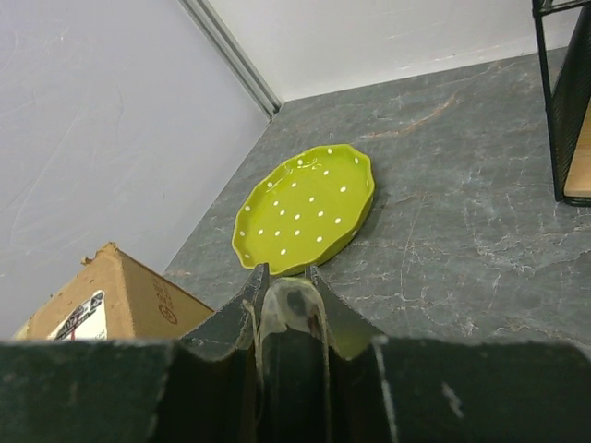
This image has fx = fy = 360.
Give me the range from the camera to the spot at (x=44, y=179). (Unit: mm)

Depth: 506 mm.

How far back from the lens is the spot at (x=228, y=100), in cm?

The depth is 69.8 cm.

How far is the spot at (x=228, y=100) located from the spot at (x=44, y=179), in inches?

I'd say 13.6 in.

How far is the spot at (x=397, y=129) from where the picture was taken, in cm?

It's 45.5 cm away.

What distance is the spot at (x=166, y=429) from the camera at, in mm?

Approximately 33 mm.

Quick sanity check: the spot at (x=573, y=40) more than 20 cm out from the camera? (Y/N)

Y

